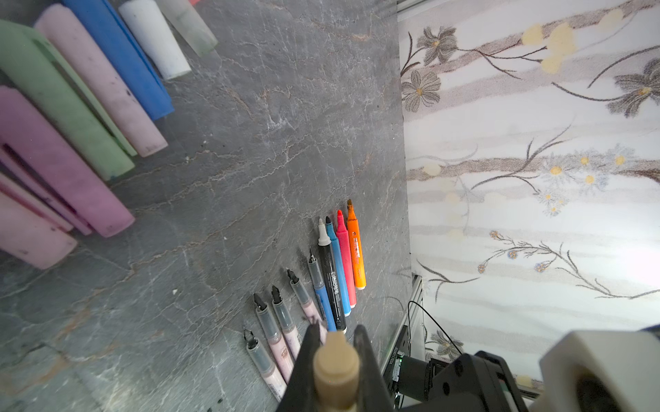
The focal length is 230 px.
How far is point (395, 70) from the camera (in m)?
0.517
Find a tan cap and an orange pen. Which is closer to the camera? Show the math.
Tan cap: at (335, 356), depth ≈ 6.4 cm
Orange pen: at (354, 229), depth ≈ 30.8 cm
Comparison: 6.4 < 30.8
Closer to the camera: tan cap
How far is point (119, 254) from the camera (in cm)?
11.2
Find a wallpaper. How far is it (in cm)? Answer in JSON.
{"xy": [530, 80], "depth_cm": 51.7}
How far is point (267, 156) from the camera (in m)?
0.194
